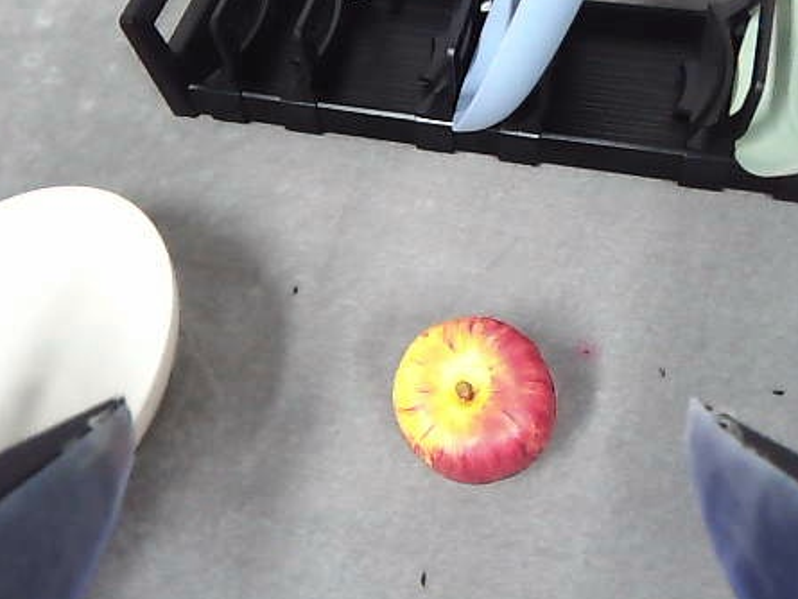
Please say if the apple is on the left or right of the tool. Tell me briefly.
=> Right, judging by the image.
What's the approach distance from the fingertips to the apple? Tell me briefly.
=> Roughly 18 centimeters.
